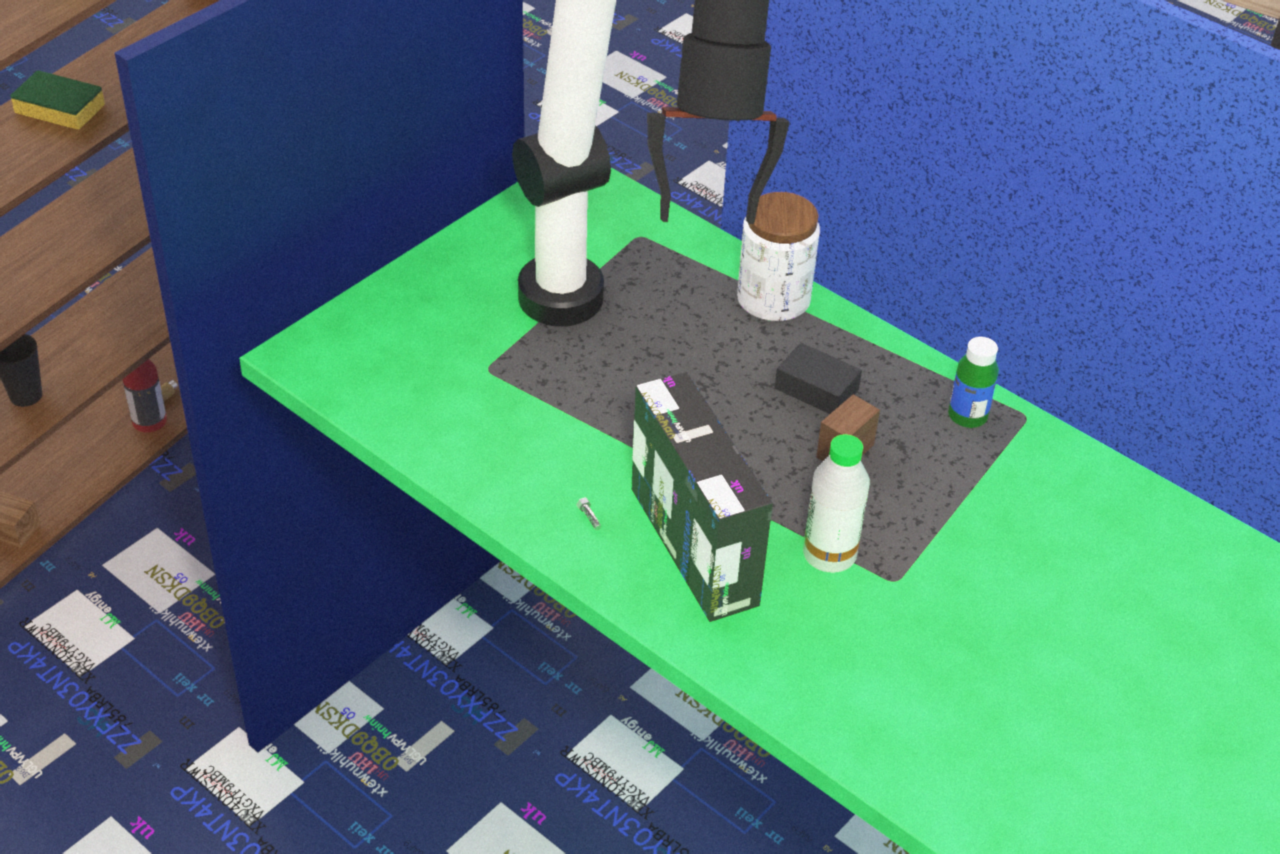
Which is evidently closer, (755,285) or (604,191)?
(755,285)

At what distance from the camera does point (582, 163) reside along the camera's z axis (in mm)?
1931

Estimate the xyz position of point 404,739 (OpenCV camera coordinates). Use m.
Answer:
(-0.336, 0.446, 2.646)

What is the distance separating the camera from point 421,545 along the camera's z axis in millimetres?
2684

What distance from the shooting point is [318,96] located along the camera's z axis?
2.046 m

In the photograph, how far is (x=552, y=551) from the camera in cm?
182.7

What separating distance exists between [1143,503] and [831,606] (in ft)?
1.191

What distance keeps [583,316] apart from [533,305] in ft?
0.187

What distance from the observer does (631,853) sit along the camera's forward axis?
8.284 feet

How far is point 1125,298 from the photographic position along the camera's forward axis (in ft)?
7.476

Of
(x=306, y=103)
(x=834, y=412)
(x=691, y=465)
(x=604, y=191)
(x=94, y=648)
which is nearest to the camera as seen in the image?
(x=691, y=465)

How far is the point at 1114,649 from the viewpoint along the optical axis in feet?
5.784

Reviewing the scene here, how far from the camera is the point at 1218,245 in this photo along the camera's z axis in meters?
2.144

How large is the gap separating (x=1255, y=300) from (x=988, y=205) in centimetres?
36.4

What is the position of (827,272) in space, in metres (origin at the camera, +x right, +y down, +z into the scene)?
(0.265, -0.219, 2.620)

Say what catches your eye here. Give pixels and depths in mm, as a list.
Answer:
- jar [779, 257]: 2010 mm
- box [700, 496]: 1697 mm

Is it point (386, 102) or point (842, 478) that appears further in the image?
point (386, 102)

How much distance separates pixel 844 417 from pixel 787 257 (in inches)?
8.33
